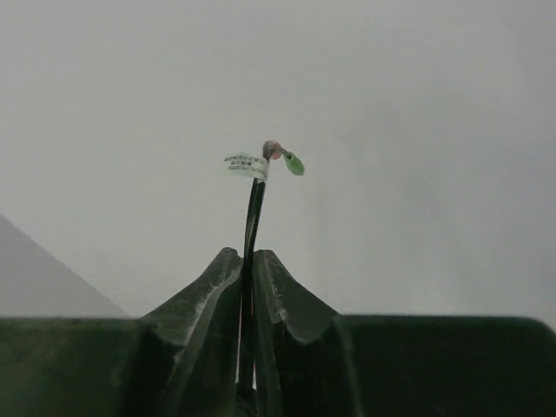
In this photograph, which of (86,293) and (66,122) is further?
(86,293)

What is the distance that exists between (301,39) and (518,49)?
10.7 centimetres

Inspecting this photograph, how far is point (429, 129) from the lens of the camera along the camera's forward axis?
233 mm

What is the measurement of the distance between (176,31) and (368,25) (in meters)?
0.12

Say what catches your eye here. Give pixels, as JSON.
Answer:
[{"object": "plug", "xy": [269, 148]}, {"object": "small white tag", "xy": [244, 165]}]

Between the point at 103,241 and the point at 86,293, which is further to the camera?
the point at 86,293

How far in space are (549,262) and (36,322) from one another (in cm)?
33.6

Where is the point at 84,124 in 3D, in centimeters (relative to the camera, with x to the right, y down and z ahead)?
(-17.5, -7.6, 32.8)

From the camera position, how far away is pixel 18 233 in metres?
0.54

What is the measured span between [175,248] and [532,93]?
373mm

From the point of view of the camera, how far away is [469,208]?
0.27 meters

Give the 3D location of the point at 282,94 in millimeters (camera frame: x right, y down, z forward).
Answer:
(3, -74, 245)

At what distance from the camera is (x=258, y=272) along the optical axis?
4.32 inches

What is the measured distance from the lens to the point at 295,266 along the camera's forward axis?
393mm

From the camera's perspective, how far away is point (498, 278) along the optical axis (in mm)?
316

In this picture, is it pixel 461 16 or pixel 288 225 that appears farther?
pixel 288 225

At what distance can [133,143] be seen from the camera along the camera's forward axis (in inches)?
12.94

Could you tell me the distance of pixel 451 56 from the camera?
19.7cm
